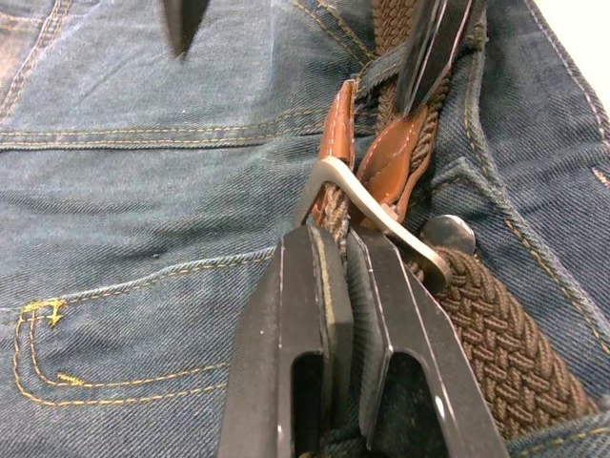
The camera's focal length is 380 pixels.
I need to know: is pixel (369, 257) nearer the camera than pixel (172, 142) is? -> yes
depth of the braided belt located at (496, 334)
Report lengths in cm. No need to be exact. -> 8
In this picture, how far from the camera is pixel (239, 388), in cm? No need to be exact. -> 6
